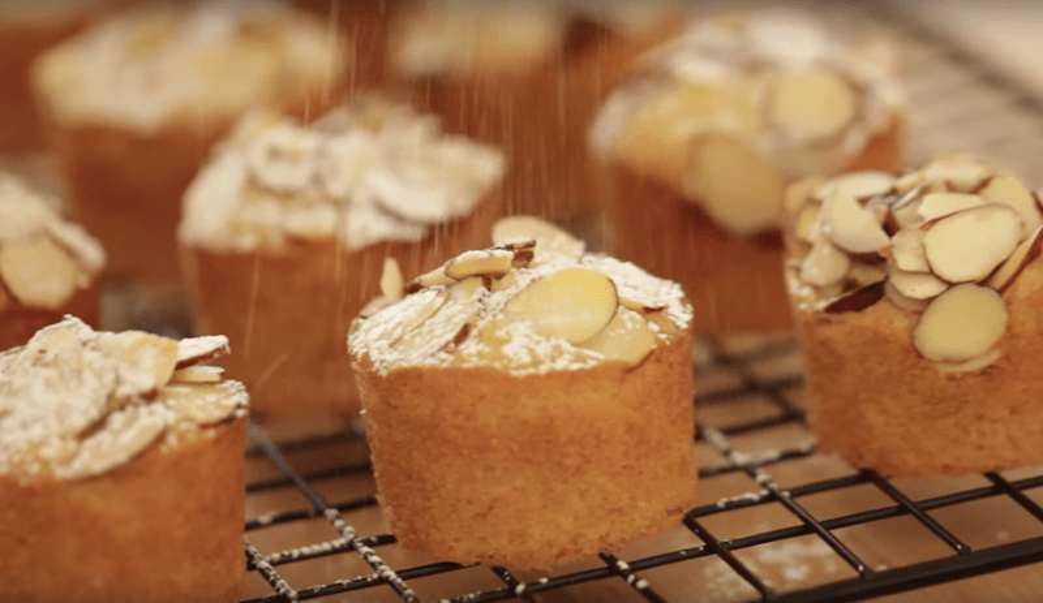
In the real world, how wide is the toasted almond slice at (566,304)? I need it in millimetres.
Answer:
12
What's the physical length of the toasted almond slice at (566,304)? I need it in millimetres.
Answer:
19
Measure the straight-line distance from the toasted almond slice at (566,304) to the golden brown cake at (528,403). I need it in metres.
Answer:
0.017
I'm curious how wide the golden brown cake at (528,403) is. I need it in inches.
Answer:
2.1
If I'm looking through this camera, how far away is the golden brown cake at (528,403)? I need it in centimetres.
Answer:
34.9
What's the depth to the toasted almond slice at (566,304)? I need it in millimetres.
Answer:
352
